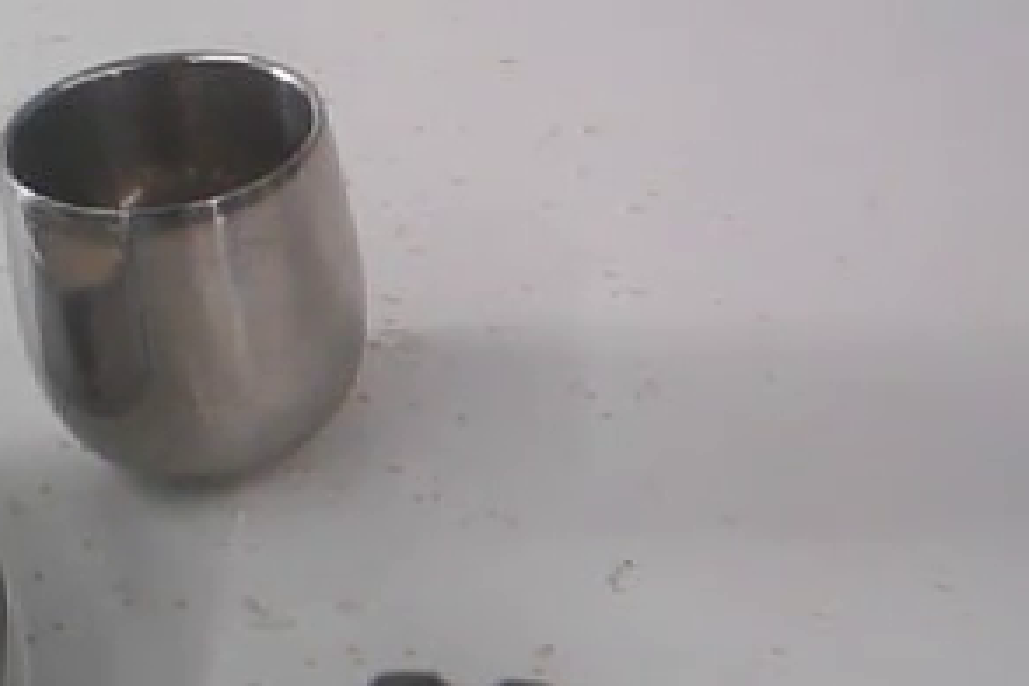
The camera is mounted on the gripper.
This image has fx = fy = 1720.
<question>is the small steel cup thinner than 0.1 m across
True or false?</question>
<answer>True</answer>
